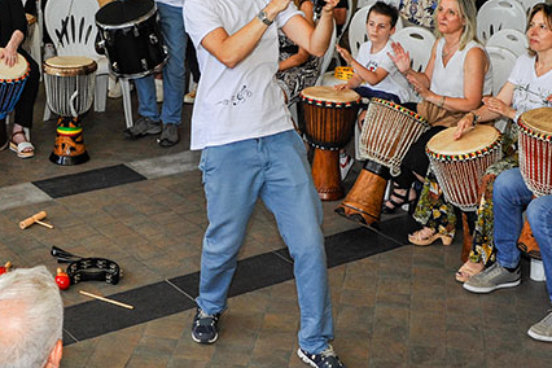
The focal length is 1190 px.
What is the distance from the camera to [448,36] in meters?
6.11

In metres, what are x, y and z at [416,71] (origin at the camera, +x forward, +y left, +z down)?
(6.36, -0.74, -0.59)

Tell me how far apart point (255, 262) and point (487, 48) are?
5.91 feet

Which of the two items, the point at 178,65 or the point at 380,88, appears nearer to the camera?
the point at 380,88

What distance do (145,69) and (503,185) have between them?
2.62m

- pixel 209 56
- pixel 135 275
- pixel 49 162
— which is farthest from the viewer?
pixel 49 162

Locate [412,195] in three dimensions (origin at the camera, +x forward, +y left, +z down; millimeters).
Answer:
(6490, -741, 61)

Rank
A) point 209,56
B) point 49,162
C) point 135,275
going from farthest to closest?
point 49,162
point 135,275
point 209,56

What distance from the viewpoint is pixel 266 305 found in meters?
5.41

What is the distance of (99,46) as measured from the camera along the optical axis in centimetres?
798

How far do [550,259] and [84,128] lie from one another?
3.81m

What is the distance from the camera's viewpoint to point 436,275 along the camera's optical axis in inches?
230

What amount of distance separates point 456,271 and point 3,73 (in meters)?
2.97

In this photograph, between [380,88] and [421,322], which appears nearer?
[421,322]

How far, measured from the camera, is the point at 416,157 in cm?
625

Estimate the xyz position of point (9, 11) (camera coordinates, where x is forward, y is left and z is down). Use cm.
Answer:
(730, 163, -106)

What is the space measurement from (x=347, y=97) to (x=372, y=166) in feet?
1.31

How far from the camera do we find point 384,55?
21.3 ft

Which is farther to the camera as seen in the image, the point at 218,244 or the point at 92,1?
the point at 92,1

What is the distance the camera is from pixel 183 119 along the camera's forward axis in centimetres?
840

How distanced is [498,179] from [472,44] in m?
0.86

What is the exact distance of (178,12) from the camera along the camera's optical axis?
7637 mm

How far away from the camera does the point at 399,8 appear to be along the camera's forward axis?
762 centimetres
